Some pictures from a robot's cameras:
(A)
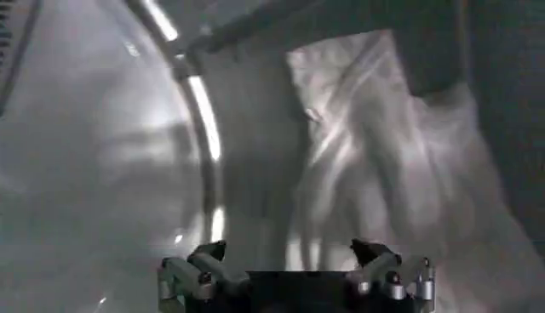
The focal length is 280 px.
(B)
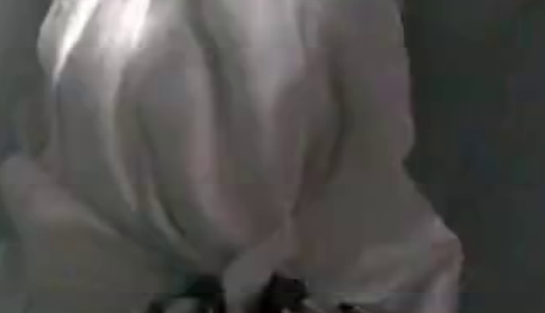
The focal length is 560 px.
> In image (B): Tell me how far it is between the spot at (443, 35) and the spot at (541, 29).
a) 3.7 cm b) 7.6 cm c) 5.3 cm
a
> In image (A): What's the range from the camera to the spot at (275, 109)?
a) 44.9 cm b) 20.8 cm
b
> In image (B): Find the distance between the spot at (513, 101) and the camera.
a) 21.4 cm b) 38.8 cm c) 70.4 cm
a
